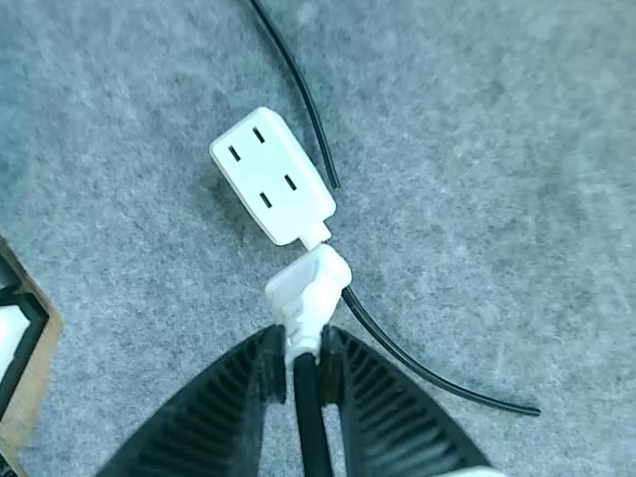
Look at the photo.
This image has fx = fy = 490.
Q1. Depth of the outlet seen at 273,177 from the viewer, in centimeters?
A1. 18.8 cm

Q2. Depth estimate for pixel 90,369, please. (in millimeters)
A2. 209 mm

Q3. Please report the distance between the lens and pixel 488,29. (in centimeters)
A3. 20.8 cm

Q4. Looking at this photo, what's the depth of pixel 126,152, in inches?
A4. 8.2 in

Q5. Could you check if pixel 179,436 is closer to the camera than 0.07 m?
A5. nope

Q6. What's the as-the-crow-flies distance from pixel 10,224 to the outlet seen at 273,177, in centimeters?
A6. 11.2 cm

